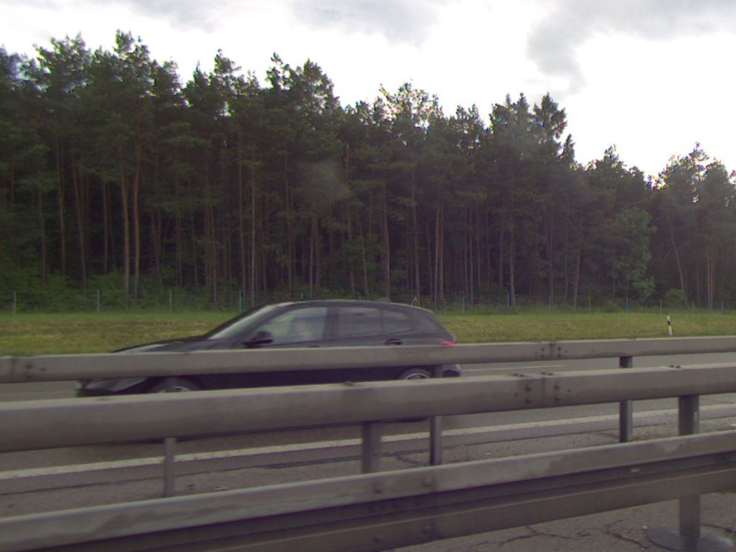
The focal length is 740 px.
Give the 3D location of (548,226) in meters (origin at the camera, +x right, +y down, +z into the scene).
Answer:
(14.12, -3.69, 56.77)

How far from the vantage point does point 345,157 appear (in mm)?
50024

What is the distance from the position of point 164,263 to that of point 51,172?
305 inches

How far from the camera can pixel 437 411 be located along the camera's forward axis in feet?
11.3

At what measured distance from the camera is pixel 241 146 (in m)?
44.3

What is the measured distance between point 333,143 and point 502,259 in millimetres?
22319

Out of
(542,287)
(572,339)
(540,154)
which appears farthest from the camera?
(542,287)

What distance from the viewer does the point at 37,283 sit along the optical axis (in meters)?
42.8

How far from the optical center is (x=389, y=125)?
166ft

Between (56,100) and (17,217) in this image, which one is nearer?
(17,217)

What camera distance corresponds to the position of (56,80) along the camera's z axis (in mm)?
45034

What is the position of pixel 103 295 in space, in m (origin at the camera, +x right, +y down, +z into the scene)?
(-13.89, 1.02, 43.00)

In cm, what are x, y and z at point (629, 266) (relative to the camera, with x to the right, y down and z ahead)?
(2075, -77, 5666)

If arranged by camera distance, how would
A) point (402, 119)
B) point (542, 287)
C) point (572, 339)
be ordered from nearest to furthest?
point (572, 339) → point (402, 119) → point (542, 287)

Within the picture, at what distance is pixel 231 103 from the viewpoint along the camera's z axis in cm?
4406

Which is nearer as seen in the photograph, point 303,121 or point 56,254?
point 303,121

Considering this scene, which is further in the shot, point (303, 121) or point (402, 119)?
point (402, 119)

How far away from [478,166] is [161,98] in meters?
21.1

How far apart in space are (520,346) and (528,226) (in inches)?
1913

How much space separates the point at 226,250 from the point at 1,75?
51.2ft

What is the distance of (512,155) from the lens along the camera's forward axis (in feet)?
173

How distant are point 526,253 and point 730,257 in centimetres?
1856

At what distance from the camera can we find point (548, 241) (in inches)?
2237
